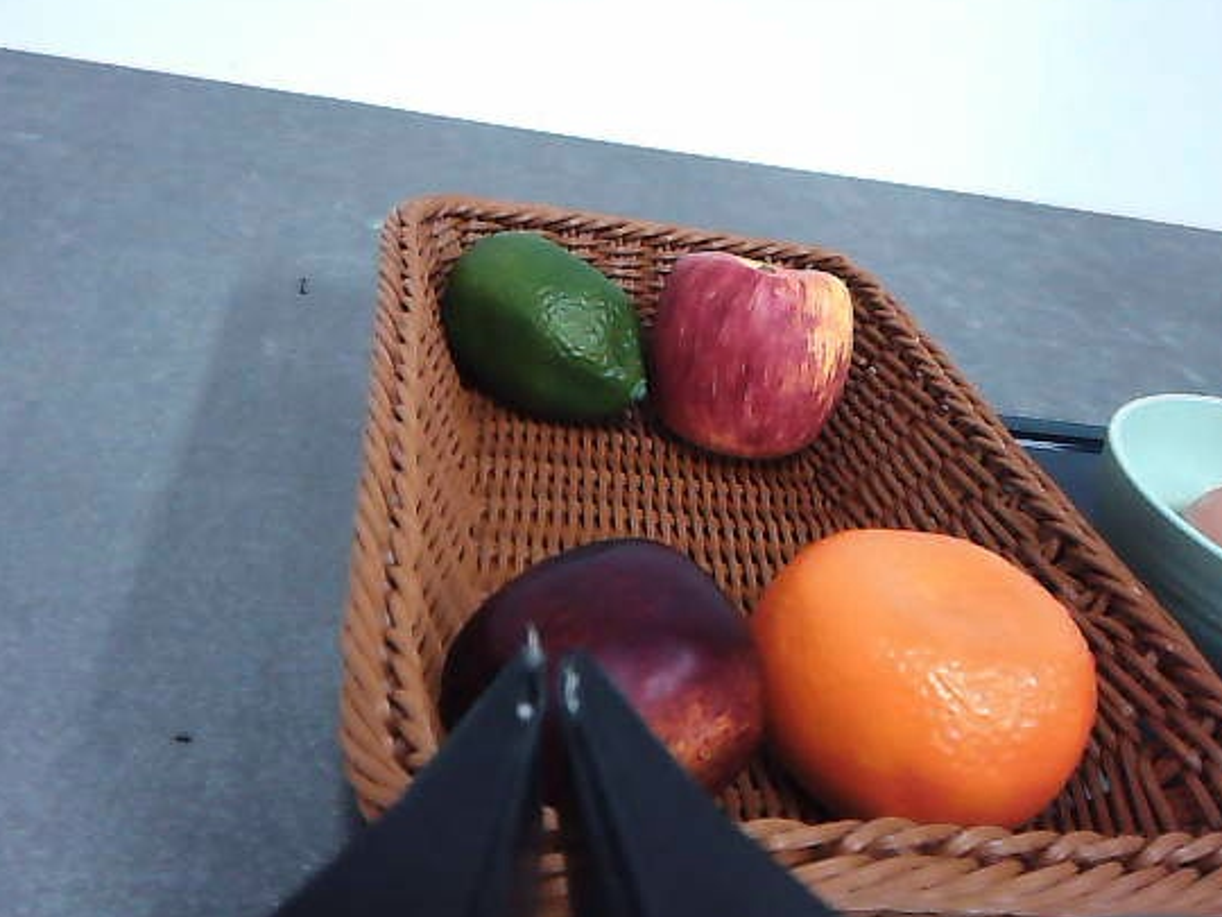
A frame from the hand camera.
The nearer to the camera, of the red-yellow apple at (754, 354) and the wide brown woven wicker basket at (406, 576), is the wide brown woven wicker basket.
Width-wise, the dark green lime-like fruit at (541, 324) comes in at 8.1 centimeters.
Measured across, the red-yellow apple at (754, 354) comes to 6.7 centimeters.
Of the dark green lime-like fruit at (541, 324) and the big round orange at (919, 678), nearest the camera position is the big round orange.
